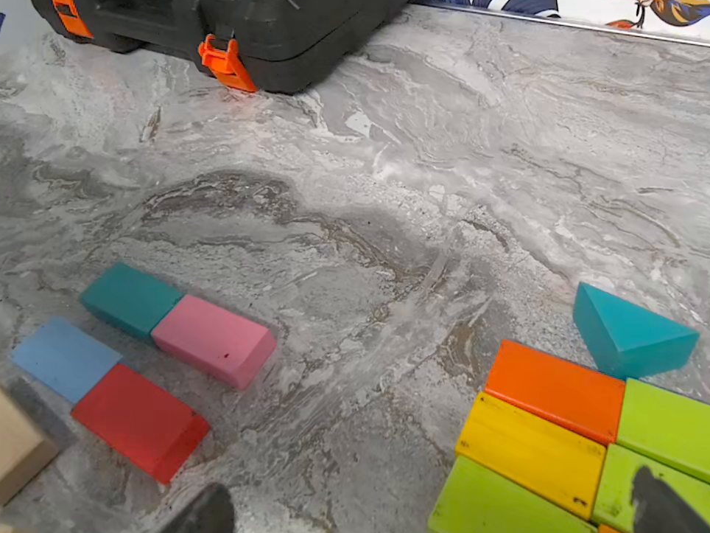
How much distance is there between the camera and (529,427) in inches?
8.41

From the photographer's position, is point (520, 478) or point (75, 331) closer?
point (520, 478)

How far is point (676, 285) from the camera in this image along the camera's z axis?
0.258 meters

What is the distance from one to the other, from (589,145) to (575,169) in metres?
0.032

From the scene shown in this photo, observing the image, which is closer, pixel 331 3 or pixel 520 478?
pixel 520 478

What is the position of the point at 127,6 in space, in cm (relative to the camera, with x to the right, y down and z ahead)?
(-23.1, -25.4, 54.4)

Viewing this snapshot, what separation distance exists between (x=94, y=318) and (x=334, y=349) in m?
0.150

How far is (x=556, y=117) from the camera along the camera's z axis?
38.0cm

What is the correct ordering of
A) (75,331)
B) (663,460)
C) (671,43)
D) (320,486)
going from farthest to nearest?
(671,43), (75,331), (320,486), (663,460)

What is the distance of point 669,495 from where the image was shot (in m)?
0.080

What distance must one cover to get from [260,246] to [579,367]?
212 mm

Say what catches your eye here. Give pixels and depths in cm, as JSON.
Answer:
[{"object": "teal triangle", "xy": [633, 333], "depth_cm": 21.6}]

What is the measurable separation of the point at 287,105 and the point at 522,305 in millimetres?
288

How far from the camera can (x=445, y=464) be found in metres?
0.227

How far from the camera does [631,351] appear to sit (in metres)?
0.213

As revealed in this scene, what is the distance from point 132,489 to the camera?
0.254 metres

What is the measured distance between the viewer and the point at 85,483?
26.1cm

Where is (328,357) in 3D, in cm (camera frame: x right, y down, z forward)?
(-1.2, 4.5, 27.7)
